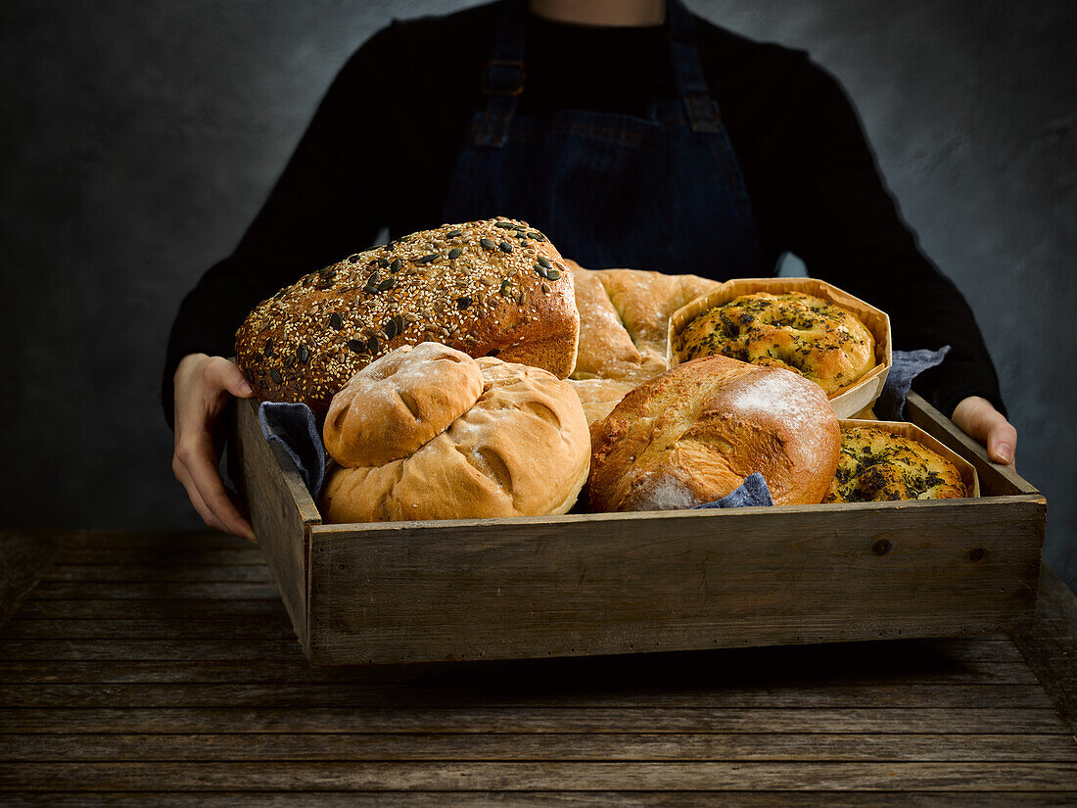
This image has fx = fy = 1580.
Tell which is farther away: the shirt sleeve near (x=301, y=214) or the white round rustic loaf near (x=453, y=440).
the shirt sleeve
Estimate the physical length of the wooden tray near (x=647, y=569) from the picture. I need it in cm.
48.9 cm
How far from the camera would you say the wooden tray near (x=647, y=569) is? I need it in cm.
101.4 cm
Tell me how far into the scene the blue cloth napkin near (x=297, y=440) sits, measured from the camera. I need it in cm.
108.5 cm
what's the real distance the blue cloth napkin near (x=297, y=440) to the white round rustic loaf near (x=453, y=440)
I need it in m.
0.125 m
